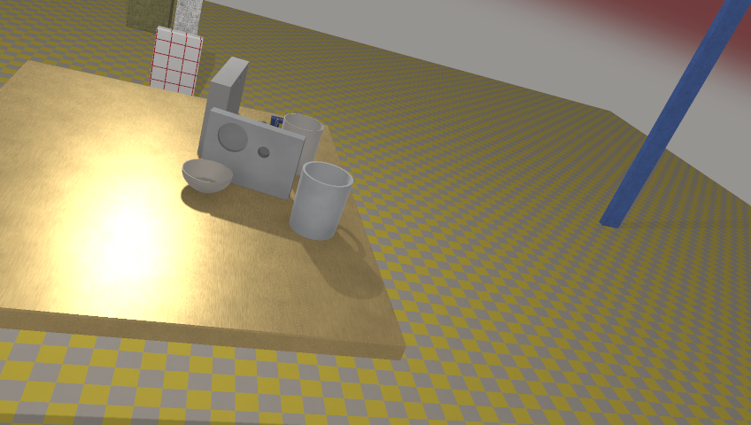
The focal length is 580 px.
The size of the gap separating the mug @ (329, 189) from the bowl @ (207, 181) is 11.2 centimeters.
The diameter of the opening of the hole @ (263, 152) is 2.1 centimeters.
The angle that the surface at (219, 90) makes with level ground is 90°.
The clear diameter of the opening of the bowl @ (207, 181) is 8.0 centimeters.
